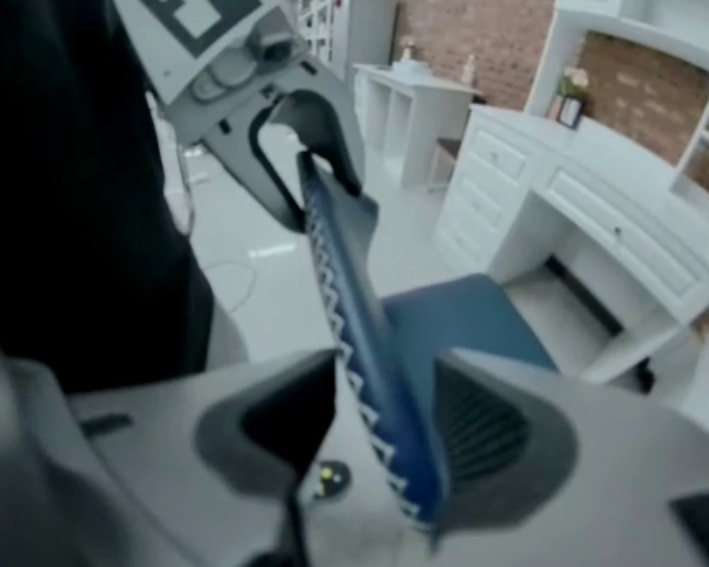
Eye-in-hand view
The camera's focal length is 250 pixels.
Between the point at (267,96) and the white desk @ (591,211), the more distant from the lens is the white desk @ (591,211).
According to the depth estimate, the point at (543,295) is 110.8 cm from the camera.
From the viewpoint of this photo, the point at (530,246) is 95.9 cm away.
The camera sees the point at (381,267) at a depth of 123.5 cm.
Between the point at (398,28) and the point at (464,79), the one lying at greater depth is the point at (398,28).
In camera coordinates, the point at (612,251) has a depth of 44.6 cm.
